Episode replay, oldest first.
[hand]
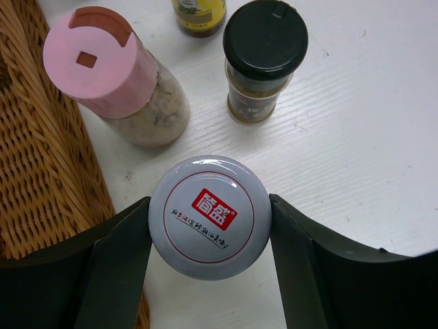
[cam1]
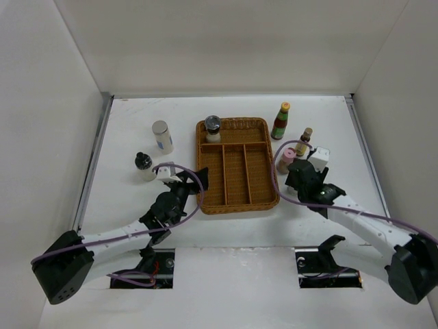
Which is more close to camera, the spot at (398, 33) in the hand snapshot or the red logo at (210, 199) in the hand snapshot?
The red logo at (210, 199) in the hand snapshot.
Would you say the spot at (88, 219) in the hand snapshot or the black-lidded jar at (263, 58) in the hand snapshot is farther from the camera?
The spot at (88, 219) in the hand snapshot.
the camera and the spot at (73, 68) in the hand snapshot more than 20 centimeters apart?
No.
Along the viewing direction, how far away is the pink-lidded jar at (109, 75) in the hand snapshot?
12.6 centimeters.
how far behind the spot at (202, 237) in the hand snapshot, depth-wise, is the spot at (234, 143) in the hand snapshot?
10.5 centimeters.
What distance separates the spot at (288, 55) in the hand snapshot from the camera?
12.5 centimeters.
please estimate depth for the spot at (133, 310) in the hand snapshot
10.9 centimeters.
